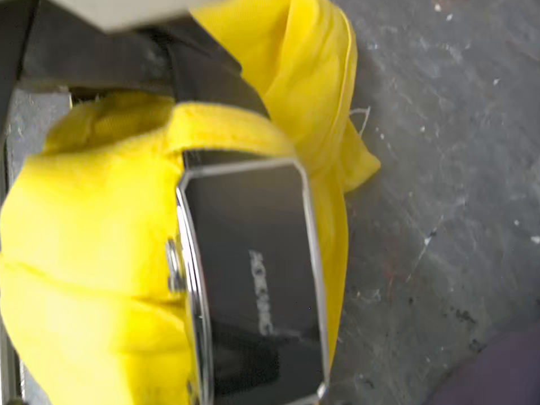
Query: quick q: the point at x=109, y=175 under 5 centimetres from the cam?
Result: no
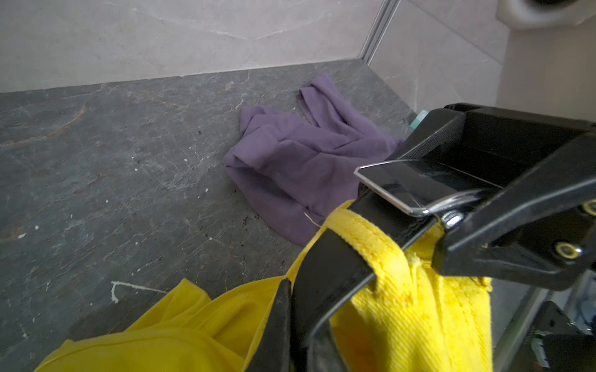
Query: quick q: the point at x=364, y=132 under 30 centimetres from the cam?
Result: no
